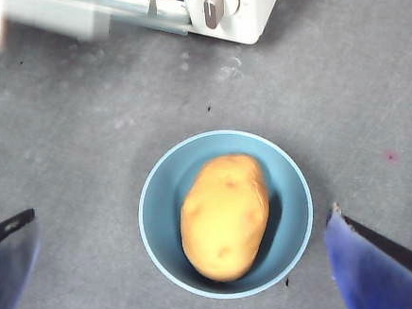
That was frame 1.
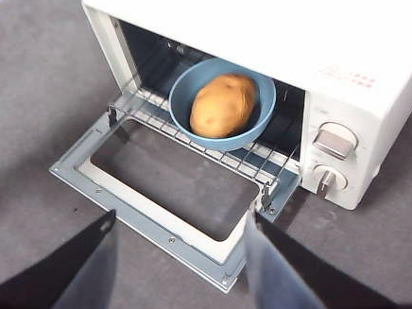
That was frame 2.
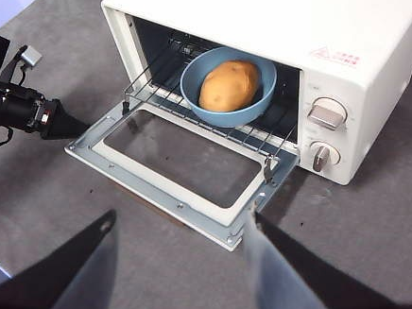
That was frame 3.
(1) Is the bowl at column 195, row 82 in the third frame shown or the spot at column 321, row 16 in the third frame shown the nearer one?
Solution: spot at column 321, row 16 in the third frame shown
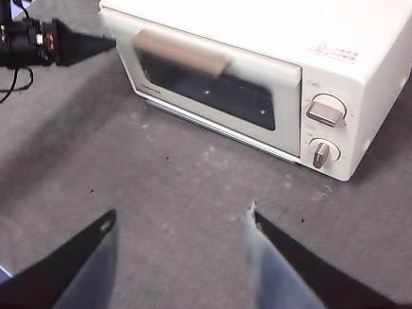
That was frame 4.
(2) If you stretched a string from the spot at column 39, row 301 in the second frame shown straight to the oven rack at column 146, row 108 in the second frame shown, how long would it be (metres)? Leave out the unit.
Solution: 0.548
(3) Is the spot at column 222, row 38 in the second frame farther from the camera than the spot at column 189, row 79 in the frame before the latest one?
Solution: no
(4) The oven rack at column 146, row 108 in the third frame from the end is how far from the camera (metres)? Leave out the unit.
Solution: 0.615
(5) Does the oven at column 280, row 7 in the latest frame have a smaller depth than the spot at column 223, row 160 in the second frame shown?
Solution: yes
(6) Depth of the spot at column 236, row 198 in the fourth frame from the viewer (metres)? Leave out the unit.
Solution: 0.583
